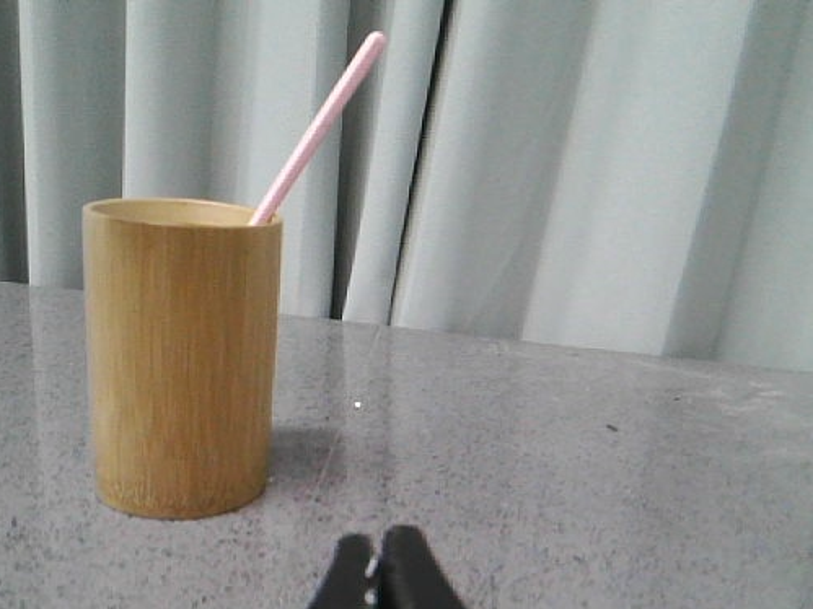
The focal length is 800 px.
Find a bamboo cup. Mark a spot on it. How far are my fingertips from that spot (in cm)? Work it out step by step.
Where the fingertips would meet: at (398, 591), depth ≈ 11.7 cm
Bamboo cup: at (181, 277), depth ≈ 31.3 cm
Ahead = object depth - fingertip depth = 31.3 - 11.7 = 19.6 cm
Right of the fingertips ≈ -7.9 cm
Down from the fingertips ≈ -6.9 cm
Distance = sqrt(ahead^2 + right^2 + down^2) = sqrt(19.6^2 + (-7.9)^2 + (-6.9)^2) = 22.2 cm
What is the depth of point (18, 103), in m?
0.698
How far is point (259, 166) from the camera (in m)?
0.679
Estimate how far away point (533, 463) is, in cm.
44.2
